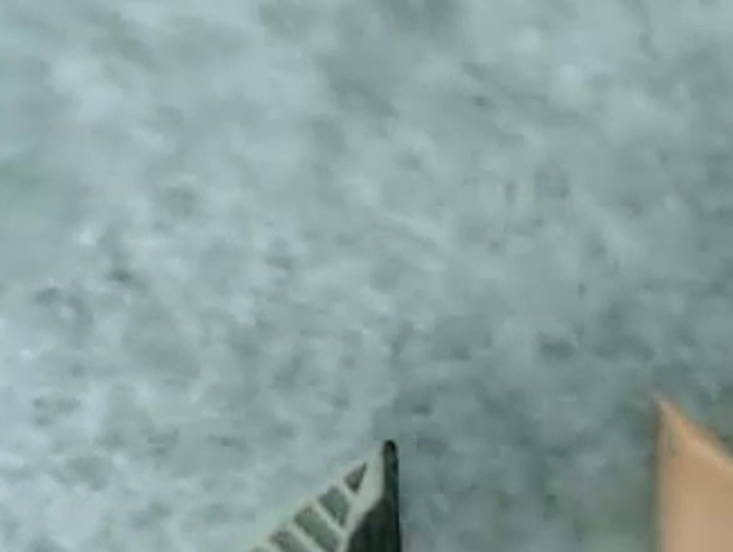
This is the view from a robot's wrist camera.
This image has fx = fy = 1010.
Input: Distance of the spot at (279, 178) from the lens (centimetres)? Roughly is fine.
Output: 11 cm.
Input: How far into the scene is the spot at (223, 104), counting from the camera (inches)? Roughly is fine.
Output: 4 in.
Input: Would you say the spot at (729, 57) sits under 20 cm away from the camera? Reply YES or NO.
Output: YES.
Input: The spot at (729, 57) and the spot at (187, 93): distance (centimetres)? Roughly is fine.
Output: 5 cm.
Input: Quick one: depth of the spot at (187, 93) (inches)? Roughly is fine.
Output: 4 in.
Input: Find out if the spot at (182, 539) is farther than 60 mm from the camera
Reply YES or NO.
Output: YES.
